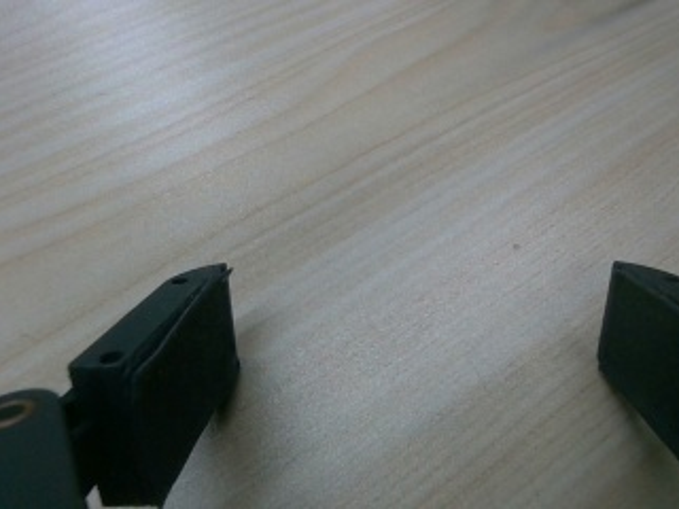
> How far does the spot at pixel (540, 88) lie from the point of view of this shot?
A) 89 millimeters
B) 141 millimeters
C) 223 millimeters
D) 354 millimeters
B) 141 millimeters
> How far back from the lens is the spot at pixel (440, 276)?
A) 187 millimeters
B) 112 millimeters
C) 313 millimeters
B) 112 millimeters
> From the camera, how far is the spot at pixel (576, 488)?
A) 372 millimeters
B) 87 millimeters
C) 42 millimeters
D) 180 millimeters
B) 87 millimeters
> What is the depth value of the spot at pixel (523, 166)?
A) 60 millimeters
B) 126 millimeters
B) 126 millimeters
> How much farther than the spot at pixel (552, 427) is the spot at pixel (68, 32) from the camera?
A) 77 millimeters
B) 123 millimeters
A) 77 millimeters
> Report the depth value at the spot at pixel (13, 151).
A) 143 millimeters
B) 255 millimeters
C) 456 millimeters
D) 815 millimeters
A) 143 millimeters
> Now find how far the spot at pixel (552, 427) is from the spot at pixel (440, 276).
A) 41 millimeters
B) 81 millimeters
A) 41 millimeters
> Measure the straight-line distance from the spot at pixel (576, 488) to the spot at pixel (540, 88).
A) 57 millimeters
B) 81 millimeters
C) 162 millimeters
D) 114 millimeters
D) 114 millimeters
